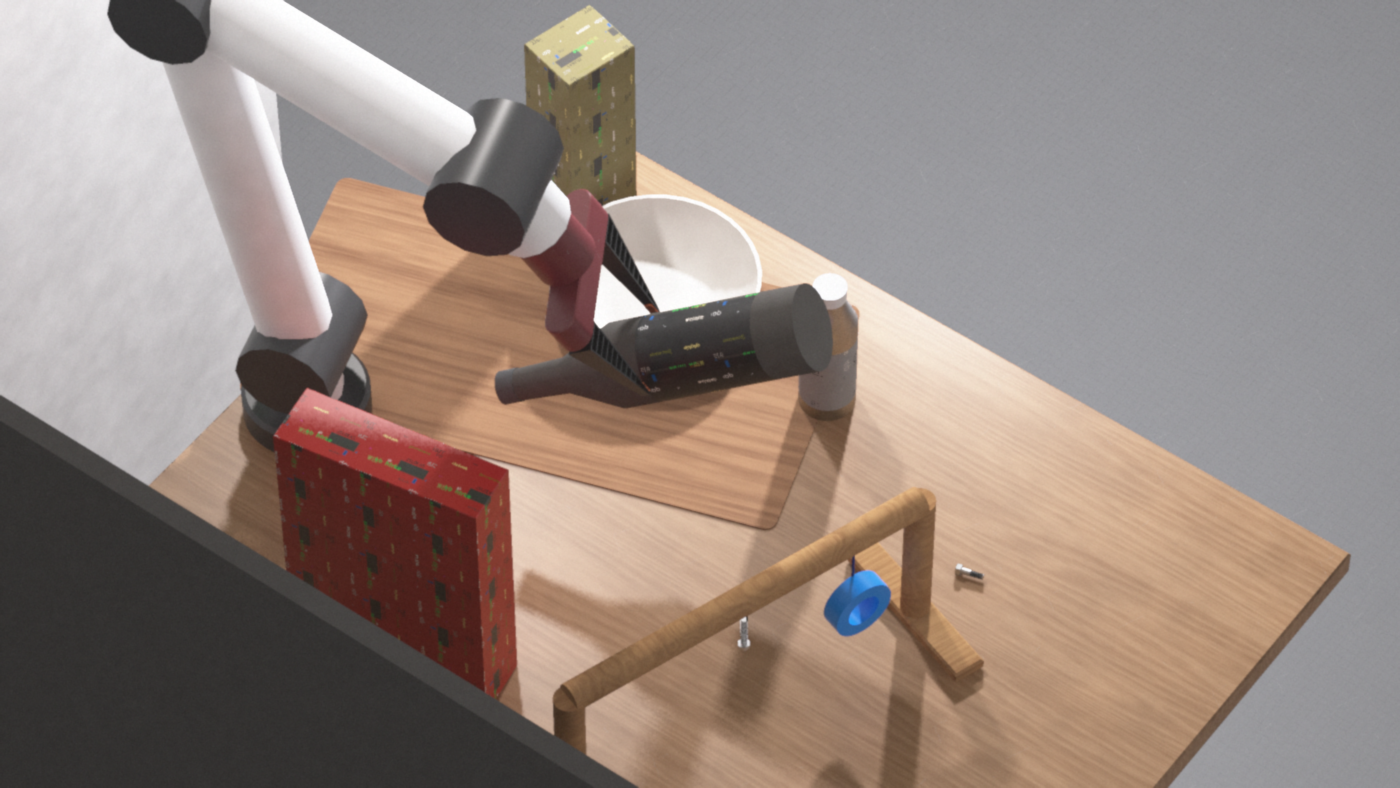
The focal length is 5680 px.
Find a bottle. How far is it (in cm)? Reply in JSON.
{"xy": [693, 350], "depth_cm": 479.6}
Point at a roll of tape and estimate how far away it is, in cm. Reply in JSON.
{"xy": [857, 603], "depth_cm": 482.7}
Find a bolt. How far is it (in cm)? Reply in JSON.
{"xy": [744, 641], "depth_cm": 479.5}
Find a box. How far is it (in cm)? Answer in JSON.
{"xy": [587, 103], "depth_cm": 507.8}
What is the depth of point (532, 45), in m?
5.069
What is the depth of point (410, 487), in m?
4.676
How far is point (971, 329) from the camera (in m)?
6.197
